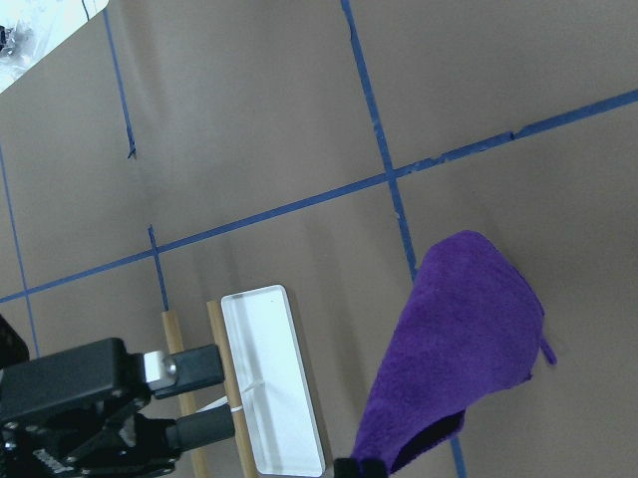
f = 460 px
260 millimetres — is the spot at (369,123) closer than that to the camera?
no

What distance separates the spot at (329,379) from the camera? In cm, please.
56.7

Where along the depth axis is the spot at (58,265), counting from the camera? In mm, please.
864

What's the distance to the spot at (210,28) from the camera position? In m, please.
0.629

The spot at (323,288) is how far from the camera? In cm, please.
56.4

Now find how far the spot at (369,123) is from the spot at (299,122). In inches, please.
3.7

